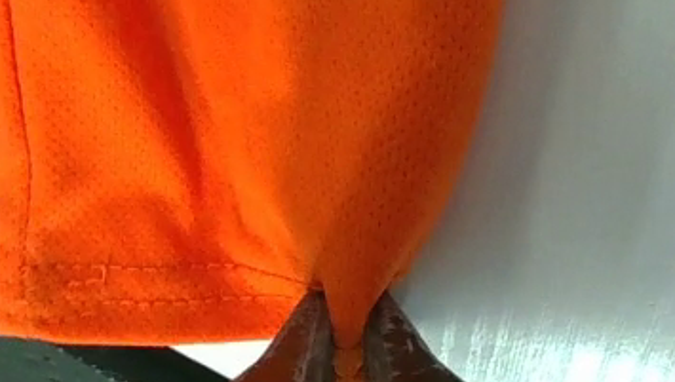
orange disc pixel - Not in this picture.
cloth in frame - Yes.
